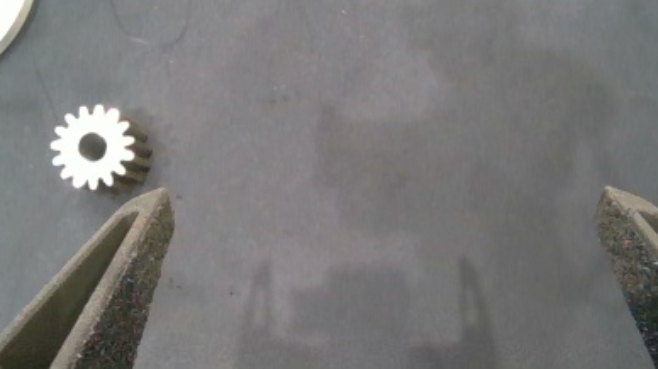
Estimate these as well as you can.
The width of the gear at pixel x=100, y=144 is 43 millimetres.
